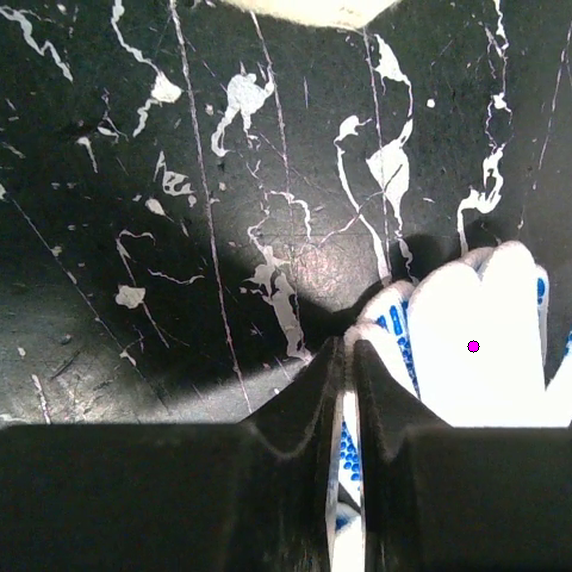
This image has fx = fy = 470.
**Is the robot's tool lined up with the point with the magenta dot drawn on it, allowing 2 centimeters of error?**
No.

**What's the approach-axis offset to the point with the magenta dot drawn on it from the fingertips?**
Around 1.0 centimeters.

